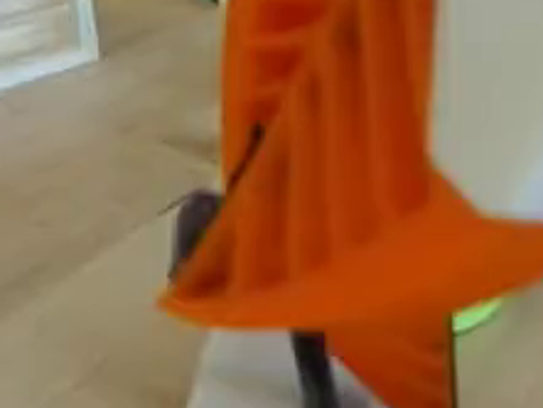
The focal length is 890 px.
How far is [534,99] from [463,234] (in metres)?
0.02

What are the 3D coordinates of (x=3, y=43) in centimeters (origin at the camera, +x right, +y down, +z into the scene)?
(-14.4, -8.9, 53.7)

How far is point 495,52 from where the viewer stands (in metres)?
0.09

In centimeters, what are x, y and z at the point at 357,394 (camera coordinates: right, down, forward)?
(1.5, 3.2, 15.2)

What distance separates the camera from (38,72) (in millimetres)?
540

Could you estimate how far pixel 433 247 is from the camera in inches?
3.97

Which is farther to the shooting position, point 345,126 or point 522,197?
point 345,126

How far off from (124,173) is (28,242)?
0.203ft

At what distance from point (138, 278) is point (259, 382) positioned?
27.0 cm

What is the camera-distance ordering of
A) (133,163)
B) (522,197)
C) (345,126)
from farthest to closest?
1. (133,163)
2. (345,126)
3. (522,197)

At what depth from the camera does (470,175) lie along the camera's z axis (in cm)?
8.8

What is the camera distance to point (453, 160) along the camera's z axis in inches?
3.54

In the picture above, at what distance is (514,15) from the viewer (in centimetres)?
8.4

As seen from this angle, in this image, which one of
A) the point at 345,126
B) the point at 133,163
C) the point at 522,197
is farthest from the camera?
the point at 133,163

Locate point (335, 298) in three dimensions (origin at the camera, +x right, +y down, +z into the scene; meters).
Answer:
(0.008, 0.012, 0.114)

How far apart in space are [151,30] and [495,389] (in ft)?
1.12

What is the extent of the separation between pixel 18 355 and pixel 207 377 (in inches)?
9.99

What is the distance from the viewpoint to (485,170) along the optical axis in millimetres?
86

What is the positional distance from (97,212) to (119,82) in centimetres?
11.9

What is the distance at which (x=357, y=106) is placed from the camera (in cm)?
11.5

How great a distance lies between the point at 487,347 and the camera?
1.219 feet

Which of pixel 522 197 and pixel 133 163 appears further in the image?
pixel 133 163
